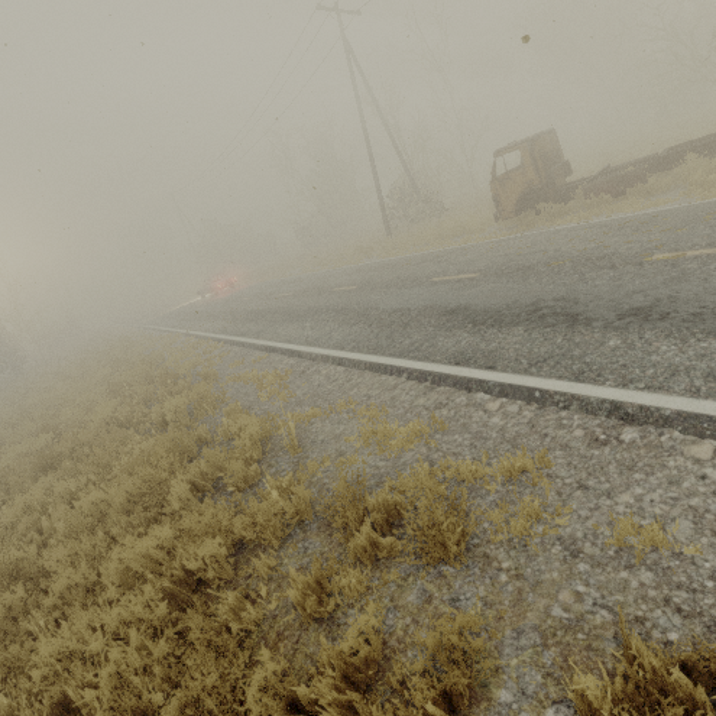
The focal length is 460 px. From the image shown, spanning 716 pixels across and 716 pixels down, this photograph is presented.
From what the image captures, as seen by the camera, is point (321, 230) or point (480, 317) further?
point (321, 230)

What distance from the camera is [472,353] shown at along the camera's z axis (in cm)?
673

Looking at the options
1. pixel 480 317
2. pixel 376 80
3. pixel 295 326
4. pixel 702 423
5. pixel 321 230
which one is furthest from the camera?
pixel 376 80

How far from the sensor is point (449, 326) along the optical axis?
8046 mm

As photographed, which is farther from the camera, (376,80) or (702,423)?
(376,80)

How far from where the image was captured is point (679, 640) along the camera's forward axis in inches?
108

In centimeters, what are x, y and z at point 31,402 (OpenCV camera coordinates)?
(-1297, 176, 1743)

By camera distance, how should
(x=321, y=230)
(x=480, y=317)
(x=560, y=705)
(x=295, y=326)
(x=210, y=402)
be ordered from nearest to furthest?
(x=560, y=705) < (x=480, y=317) < (x=210, y=402) < (x=295, y=326) < (x=321, y=230)

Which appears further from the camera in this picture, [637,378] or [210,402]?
[210,402]

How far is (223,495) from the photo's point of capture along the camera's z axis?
19.5 ft

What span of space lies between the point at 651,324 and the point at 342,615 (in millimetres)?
4569

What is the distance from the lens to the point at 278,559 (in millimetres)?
4453

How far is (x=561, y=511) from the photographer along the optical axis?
3.81 meters

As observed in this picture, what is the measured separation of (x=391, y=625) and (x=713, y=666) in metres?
1.78

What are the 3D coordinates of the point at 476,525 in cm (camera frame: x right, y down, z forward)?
(94, 135, 397)

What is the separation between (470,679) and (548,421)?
2.71 m

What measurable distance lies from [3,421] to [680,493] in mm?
18271

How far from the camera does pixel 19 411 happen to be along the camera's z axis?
16617 millimetres

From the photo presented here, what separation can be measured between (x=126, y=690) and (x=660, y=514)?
3922 mm
